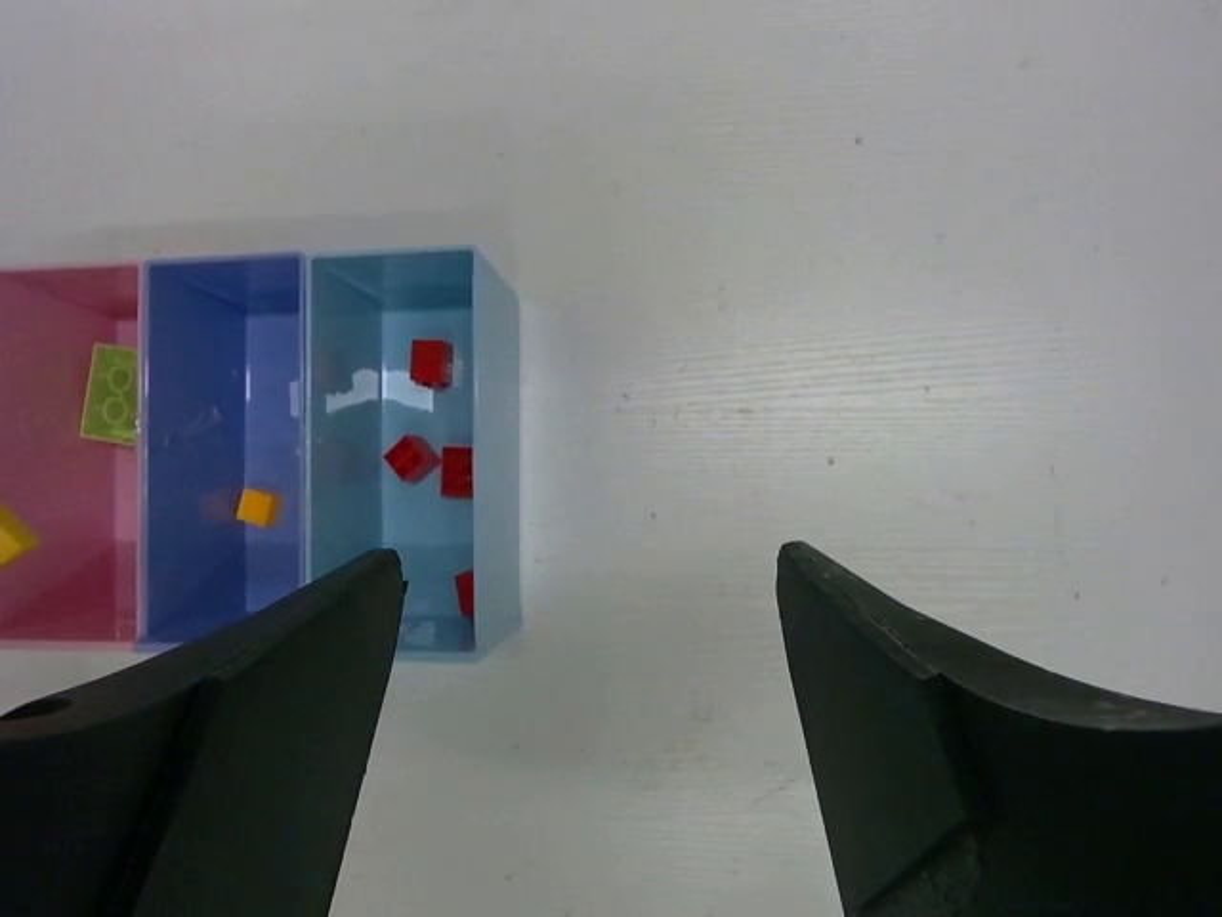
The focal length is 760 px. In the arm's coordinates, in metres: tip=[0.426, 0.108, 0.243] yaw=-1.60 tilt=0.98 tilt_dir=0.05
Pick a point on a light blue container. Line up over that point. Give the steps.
Light blue container: pixel (371, 304)
Where the gripper would land: (660, 550)
Offset right in the picture: about -0.136 m
Offset up in the picture: about 0.120 m
Picture right, in the arm's axes = (cos(yaw), sin(yaw)) = (cos(-1.60), sin(-1.60)) = (-0.029, -1.000)
Picture up, in the arm's axes = (-sin(yaw), cos(yaw)) = (1.000, -0.029)
Move = offset right * picture right + offset up * picture up = -0.136 * (-0.029, -1.000) + 0.120 * (1.000, -0.029) = (0.124, 0.133) m
Target = tip + move = (0.426, 0.108) + (0.124, 0.133) = (0.550, 0.241) m
Length of the move = sqrt(0.124^2 + 0.133^2) = 0.182 m
Lined up before the move (within 0.02 m)? 0.182 >= 0.02, so no
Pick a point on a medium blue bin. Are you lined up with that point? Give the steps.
Medium blue bin: pixel (222, 342)
Where the gripper would land: (660, 550)
Offset right in the picture: about -0.210 m
Offset up in the picture: about 0.103 m
Picture right, in the arm's axes = (cos(yaw), sin(yaw)) = (cos(-1.60), sin(-1.60)) = (-0.029, -1.000)
Picture up, in the arm's axes = (-sin(yaw), cos(yaw)) = (1.000, -0.029)
Move = offset right * picture right + offset up * picture up = -0.210 * (-0.029, -1.000) + 0.103 * (1.000, -0.029) = (0.109, 0.207) m
Target = tip + move = (0.426, 0.108) + (0.109, 0.207) = (0.535, 0.315) m
Length of the move = sqrt(0.109^2 + 0.207^2) = 0.234 m
Lined up (within 0.02 m)? 0.234 >= 0.02, so no
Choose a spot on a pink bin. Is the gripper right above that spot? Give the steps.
Pink bin: pixel (69, 486)
Where the gripper would land: (660, 550)
Offset right in the picture: about -0.285 m
Offset up in the picture: about 0.035 m
Picture right, in the arm's axes = (cos(yaw), sin(yaw)) = (cos(-1.60), sin(-1.60)) = (-0.029, -1.000)
Picture up, in the arm's axes = (-sin(yaw), cos(yaw)) = (1.000, -0.029)
Move = offset right * picture right + offset up * picture up = -0.285 * (-0.029, -1.000) + 0.035 * (1.000, -0.029) = (0.043, 0.284) m
Target = tip + move = (0.426, 0.108) + (0.043, 0.284) = (0.469, 0.392) m
Length of the move = sqrt(0.043^2 + 0.284^2) = 0.287 m
Lined up (within 0.02 m)? 0.287 >= 0.02, so no
